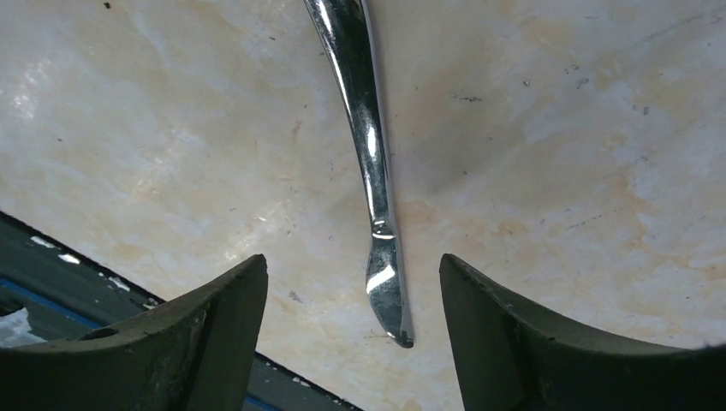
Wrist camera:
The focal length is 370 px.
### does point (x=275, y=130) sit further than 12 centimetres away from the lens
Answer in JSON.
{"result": true}

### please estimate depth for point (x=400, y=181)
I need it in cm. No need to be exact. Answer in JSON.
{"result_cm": 17}

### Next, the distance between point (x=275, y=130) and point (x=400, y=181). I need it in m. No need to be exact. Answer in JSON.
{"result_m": 0.06}

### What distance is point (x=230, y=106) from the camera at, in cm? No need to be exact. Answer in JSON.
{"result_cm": 15}

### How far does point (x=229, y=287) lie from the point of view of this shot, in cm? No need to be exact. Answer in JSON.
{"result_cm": 10}

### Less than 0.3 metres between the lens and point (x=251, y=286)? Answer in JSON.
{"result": true}

